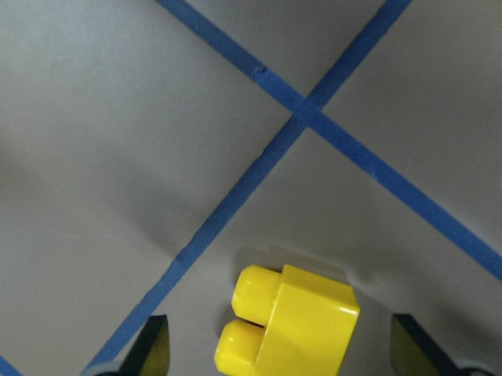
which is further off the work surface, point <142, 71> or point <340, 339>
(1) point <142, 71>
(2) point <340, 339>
(2) point <340, 339>
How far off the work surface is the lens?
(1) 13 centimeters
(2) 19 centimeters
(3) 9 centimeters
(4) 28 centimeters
(2) 19 centimeters
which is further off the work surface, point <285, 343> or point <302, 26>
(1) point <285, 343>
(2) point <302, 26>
(1) point <285, 343>
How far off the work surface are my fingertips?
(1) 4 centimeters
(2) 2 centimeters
(1) 4 centimeters
